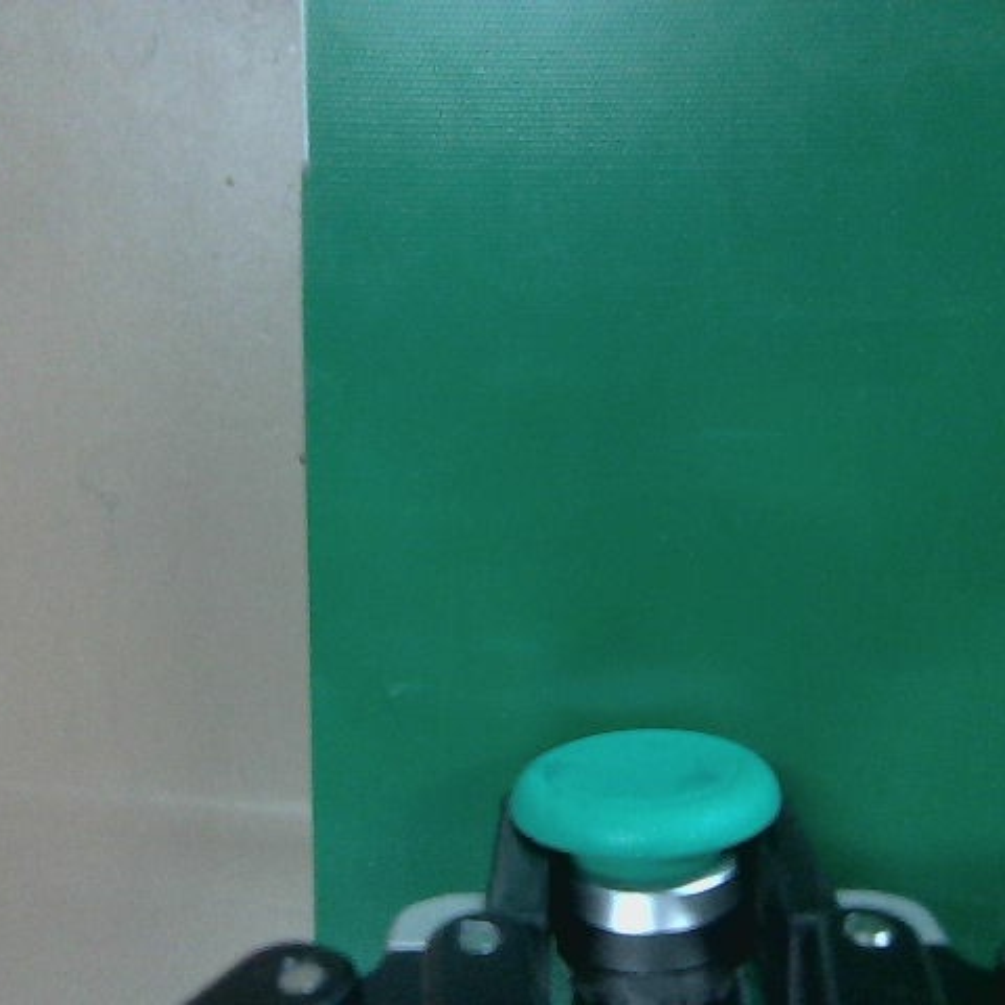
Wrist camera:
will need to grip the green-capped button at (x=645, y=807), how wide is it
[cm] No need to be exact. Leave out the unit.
4
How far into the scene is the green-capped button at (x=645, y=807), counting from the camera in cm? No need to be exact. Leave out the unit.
14
